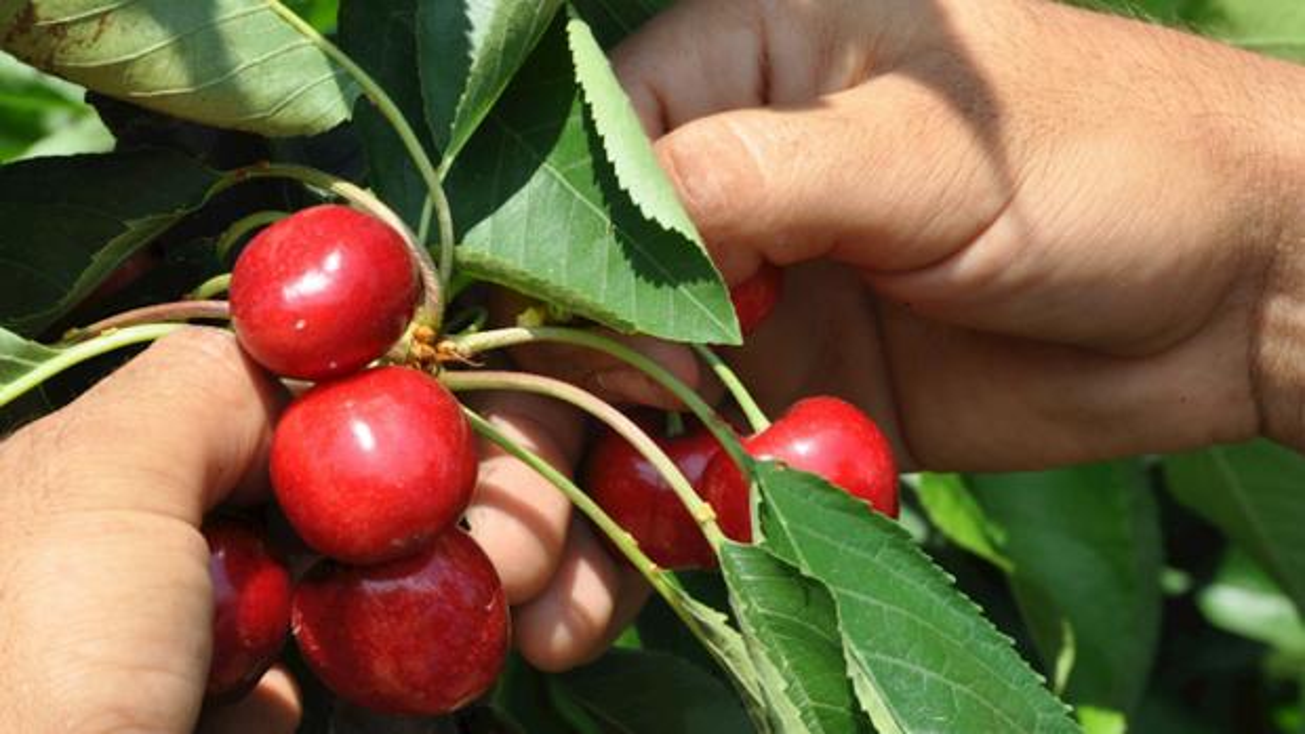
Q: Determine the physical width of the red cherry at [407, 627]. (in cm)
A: roughly 2.5 centimetres
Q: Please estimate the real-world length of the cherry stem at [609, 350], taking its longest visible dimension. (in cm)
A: roughly 4.0 centimetres
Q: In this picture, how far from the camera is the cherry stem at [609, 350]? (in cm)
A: roughly 35.7 centimetres
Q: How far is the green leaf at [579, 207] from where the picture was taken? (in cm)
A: roughly 35.1 centimetres
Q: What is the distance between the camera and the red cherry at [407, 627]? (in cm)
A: roughly 33.5 centimetres
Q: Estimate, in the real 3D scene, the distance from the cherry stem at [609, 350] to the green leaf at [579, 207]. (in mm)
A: roughly 19 millimetres
